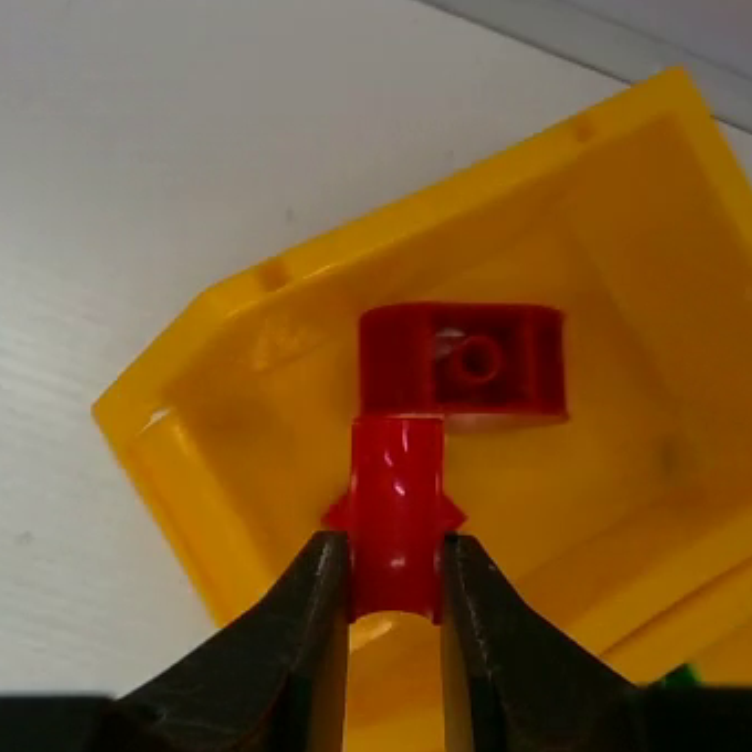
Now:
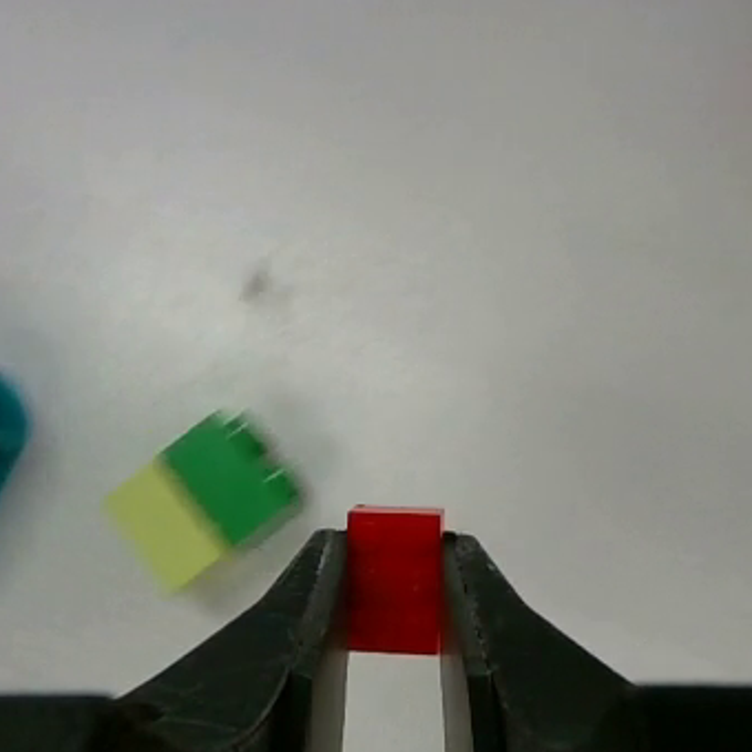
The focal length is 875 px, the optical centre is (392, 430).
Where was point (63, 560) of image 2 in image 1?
out of view
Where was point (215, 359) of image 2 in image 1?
out of view
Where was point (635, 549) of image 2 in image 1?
out of view
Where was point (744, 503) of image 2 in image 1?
hidden
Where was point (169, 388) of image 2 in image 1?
out of view
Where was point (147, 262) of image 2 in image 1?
out of view
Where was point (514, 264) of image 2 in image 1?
out of view
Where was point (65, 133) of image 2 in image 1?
out of view
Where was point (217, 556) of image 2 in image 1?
out of view
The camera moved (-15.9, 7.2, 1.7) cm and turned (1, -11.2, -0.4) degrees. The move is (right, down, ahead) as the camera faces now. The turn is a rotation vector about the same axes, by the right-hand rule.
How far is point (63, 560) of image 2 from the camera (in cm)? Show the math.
Same point in image 1: out of view, so can't triangulate
Estimated depth: about 25.4 cm
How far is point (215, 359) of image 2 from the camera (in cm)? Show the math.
Same point in image 1: out of view, so can't triangulate
Estimated depth: about 26.1 cm
